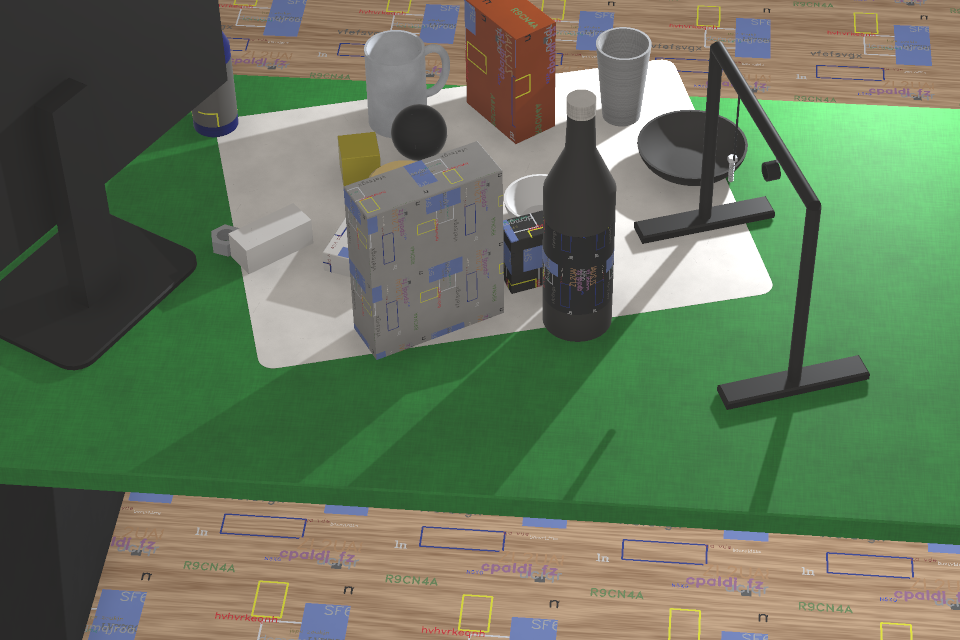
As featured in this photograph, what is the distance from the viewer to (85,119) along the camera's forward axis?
2270 mm

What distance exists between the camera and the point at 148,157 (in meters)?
2.610

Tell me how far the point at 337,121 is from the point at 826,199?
59.5 centimetres

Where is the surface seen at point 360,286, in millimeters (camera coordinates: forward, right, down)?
(2312, -126, -35)

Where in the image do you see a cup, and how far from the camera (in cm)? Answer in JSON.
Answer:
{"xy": [622, 73], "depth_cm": 257.4}

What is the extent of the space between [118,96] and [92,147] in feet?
0.265

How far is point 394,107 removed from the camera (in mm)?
2596

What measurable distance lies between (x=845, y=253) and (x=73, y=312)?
863mm

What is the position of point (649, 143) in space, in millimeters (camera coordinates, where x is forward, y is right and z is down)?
(2587, 200, -209)

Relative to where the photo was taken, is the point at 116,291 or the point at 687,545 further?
the point at 687,545

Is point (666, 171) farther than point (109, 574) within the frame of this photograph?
No

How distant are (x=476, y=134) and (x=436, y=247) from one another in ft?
1.238

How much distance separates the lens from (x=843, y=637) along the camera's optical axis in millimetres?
3023

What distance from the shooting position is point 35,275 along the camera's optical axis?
2444 millimetres

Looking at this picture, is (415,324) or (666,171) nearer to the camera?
(415,324)

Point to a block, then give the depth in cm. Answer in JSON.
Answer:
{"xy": [271, 238], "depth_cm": 244.5}

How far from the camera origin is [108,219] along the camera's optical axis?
2373mm

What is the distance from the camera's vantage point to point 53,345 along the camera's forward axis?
2361 millimetres

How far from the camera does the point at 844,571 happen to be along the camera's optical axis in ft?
10.201
